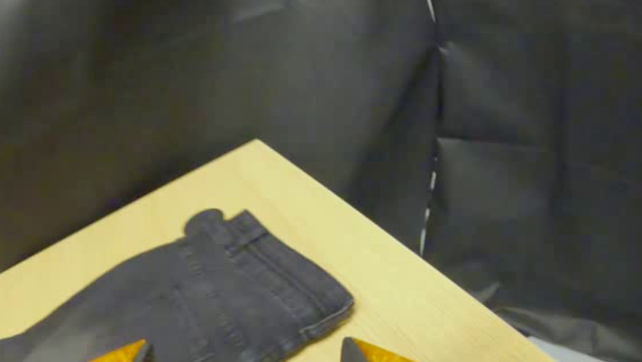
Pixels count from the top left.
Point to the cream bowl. This photo doesn't show any cream bowl.
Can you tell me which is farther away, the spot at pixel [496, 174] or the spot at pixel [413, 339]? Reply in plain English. The spot at pixel [496, 174] is deeper.
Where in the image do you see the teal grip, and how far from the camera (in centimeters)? I can't see the teal grip here.
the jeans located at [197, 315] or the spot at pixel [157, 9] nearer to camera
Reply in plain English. The jeans located at [197, 315] is in front.
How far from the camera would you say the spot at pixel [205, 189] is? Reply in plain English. Approximately 47.5 centimetres.
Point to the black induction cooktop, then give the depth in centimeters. This photo doesn't show any black induction cooktop.
